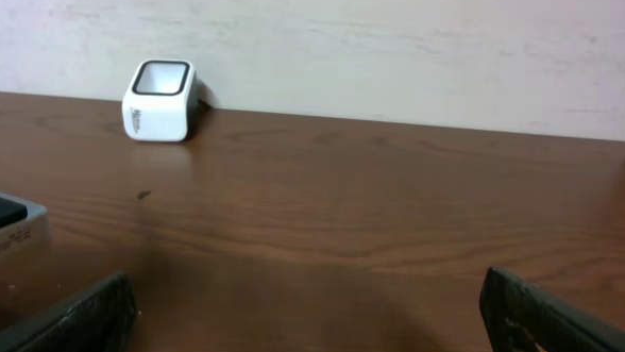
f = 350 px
Question: Is it the point at [145, 218] or the point at [348, 32] that's farther from the camera?
Answer: the point at [348, 32]

